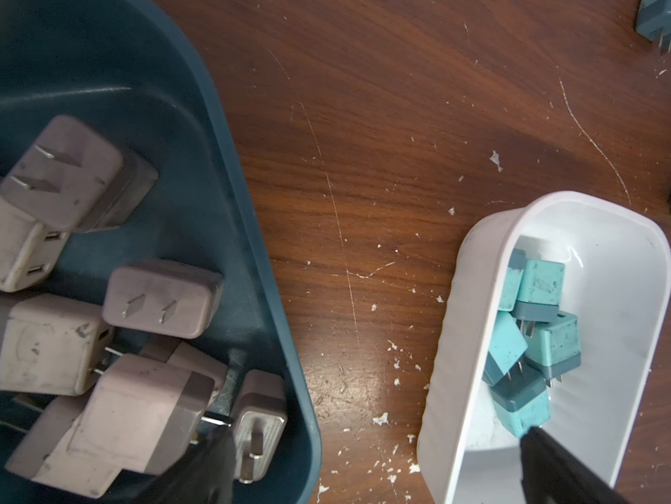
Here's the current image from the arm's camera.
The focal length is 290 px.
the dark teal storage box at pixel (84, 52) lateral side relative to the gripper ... left
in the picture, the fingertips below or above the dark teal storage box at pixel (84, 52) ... below
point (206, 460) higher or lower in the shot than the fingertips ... lower
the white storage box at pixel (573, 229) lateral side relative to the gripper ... right
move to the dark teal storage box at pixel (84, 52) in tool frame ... left 13 centimeters / up 10 centimeters / forward 10 centimeters
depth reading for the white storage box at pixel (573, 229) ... 24 centimeters
